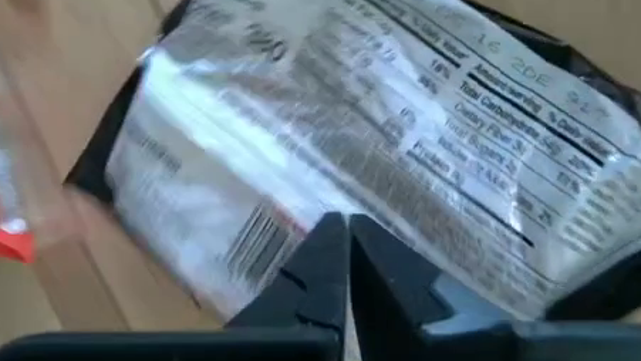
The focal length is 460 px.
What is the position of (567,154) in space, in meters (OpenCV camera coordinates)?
(0.055, -0.006, 0.105)

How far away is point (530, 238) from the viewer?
0.107m

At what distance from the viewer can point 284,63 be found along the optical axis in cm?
12.5

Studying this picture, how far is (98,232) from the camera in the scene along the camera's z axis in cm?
18.8

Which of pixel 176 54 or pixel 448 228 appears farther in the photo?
pixel 176 54

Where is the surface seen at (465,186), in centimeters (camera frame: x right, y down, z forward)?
(3.4, 0.1, 11.1)

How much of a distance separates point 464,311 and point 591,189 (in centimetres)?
5.9

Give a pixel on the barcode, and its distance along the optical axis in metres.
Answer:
(266, 238), 0.124 metres

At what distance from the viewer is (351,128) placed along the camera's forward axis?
0.119m

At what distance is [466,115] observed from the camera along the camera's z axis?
0.111 meters

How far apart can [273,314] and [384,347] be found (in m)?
0.022

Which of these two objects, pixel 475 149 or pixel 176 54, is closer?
pixel 475 149

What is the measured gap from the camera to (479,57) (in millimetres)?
110

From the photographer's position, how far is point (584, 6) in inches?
4.44

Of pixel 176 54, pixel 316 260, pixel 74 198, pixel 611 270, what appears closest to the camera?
pixel 316 260

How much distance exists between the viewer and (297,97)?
12.4 centimetres

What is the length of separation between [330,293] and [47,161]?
0.167 meters

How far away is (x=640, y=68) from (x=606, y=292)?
0.055 meters
